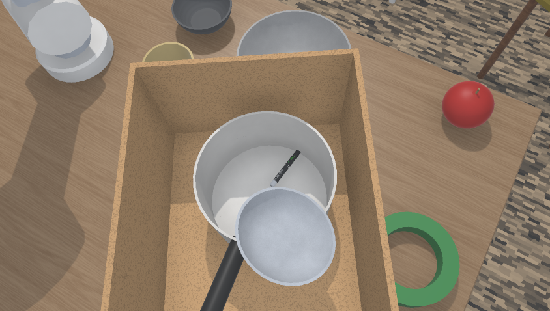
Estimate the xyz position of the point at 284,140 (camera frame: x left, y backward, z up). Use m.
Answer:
(-0.013, -0.582, 0.021)

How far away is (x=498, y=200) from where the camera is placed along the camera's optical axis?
56.1cm

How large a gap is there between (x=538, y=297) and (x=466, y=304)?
42.11 inches

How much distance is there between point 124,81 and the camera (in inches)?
26.32

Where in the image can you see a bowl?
(201, 14)

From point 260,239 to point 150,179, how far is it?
161mm

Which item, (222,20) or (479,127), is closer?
(479,127)

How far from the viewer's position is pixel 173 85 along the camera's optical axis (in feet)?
1.66

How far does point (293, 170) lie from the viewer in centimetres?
58.5

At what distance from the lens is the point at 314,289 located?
52.3cm

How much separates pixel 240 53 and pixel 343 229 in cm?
30.0

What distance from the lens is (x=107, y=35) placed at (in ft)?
2.20

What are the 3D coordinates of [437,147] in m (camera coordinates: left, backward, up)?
(-0.234, -0.596, 0.012)

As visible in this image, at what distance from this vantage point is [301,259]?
0.44 meters

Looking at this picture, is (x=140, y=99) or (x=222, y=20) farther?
(x=222, y=20)

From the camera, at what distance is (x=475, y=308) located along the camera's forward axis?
4.379ft

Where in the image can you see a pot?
(252, 169)

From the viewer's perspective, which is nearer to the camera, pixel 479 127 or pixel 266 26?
pixel 479 127

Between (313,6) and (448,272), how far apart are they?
5.237 feet
